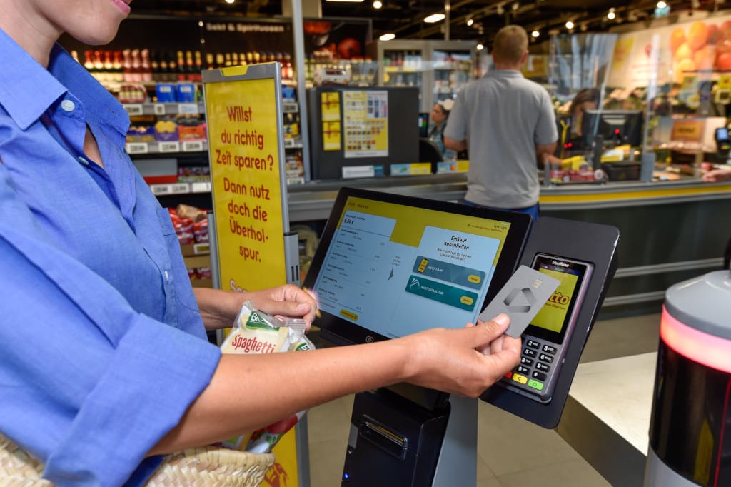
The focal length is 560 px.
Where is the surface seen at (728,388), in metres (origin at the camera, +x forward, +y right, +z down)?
(0.71, 0.46, 0.18)

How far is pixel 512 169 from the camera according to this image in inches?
133

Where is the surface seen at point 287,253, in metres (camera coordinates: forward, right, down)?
(1.69, -0.24, 0.03)

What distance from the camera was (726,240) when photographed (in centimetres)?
442

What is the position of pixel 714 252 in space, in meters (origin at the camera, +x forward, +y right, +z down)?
(4.43, 2.76, 0.07)

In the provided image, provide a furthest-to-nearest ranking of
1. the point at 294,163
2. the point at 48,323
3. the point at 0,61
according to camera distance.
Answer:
the point at 294,163 → the point at 0,61 → the point at 48,323

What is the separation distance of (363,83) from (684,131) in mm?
3042

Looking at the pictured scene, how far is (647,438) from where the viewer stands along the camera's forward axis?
1076mm

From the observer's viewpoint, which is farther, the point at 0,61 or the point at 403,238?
the point at 403,238

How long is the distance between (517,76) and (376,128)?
950mm

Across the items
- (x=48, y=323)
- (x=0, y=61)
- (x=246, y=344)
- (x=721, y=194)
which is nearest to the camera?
(x=48, y=323)

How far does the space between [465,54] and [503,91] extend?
397 centimetres

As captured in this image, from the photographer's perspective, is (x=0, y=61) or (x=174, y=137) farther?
(x=174, y=137)

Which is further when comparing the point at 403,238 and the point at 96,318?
the point at 403,238

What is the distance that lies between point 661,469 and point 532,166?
279 cm

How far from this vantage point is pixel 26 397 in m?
0.53

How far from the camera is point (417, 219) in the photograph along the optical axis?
1112 mm

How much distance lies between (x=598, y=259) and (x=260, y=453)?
0.58 meters

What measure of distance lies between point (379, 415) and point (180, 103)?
9.90ft

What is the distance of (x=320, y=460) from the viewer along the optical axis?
2.58 meters

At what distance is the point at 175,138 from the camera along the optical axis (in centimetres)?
365

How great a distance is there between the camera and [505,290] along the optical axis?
849 millimetres

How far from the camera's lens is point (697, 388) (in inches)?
29.4
